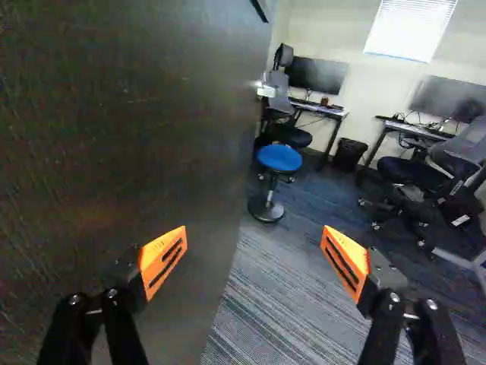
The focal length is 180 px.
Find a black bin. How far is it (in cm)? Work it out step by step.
Pixel: (349, 155)
Endpoints: (336, 151), (359, 159)
Apparent size = sqrt((359 - 336)^2 + (159 - 151)^2) = 24 px
True size: about 32.7 cm
Distance = focal length * true size / apparent size = 180 * 32.7 / 24 = 245.3 cm
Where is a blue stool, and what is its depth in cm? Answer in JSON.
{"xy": [279, 158], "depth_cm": 124.2}
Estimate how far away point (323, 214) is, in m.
1.696
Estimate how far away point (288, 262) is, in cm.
120.8
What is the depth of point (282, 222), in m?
1.532
